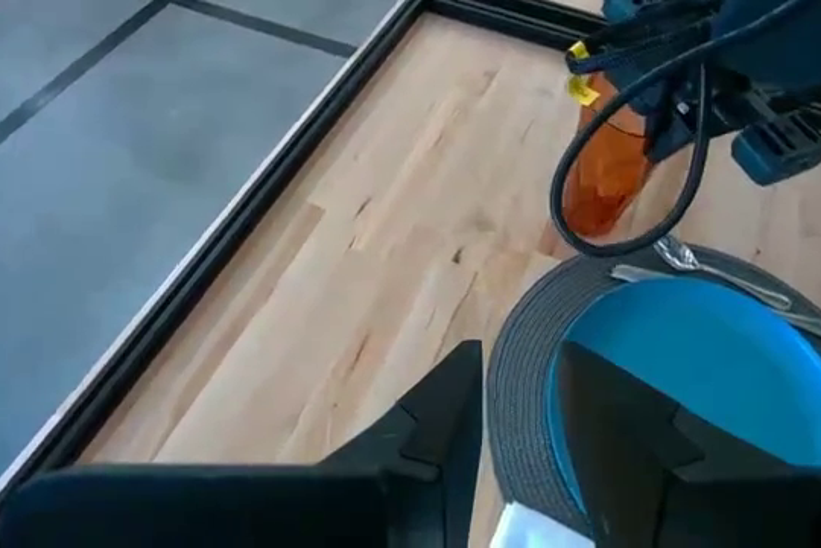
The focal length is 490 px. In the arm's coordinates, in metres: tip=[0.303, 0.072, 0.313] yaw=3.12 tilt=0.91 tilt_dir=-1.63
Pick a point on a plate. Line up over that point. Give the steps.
Plate: pixel (684, 332)
Going straight down, the gripper lands at: (467, 523)
Error right in the image ≈ 0.210 m
Error up in the image ≈ 0.169 m
Image right, in the arm's axes = (cos(yaw), sin(yaw)) = (cos(3.12), sin(3.12)) = (-1.000, 0.022)
Image up, in the arm's axes = (-sin(yaw), cos(yaw)) = (-0.022, -1.000)
Move = error right × image right + error up × image up = 0.210 × (-1.000, 0.022) + 0.169 × (-0.022, -1.000) = (-0.214, -0.164) m
New position = tip + move = (0.303, 0.072) + (-0.214, -0.164) = (0.089, -0.092) m
Length of the move = √((-0.214)² + (-0.164)²) = 0.270 m
Lined up before moving (within 0.02 m)? 0.270 ≥ 0.02, so no
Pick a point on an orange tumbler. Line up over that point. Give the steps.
Orange tumbler: pixel (610, 169)
Going straight down, the gripper lands at: (467, 523)
Error right in the image ≈ 0.126 m
Error up in the image ≈ 0.287 m
Image right, in the arm's axes = (cos(yaw), sin(yaw)) = (cos(3.12), sin(3.12)) = (-1.000, 0.022)
Image up, in the arm's axes = (-sin(yaw), cos(yaw)) = (-0.022, -1.000)
Move = error right × image right + error up × image up = 0.126 × (-1.000, 0.022) + 0.287 × (-0.022, -1.000) = (-0.132, -0.284) m
New position = tip + move = (0.303, 0.072) + (-0.132, -0.284) = (0.171, -0.212) m
Length of the move = √((-0.132)² + (-0.284)²) = 0.313 m
Lined up before moving (within 0.02 m)? 0.313 ≥ 0.02, so no
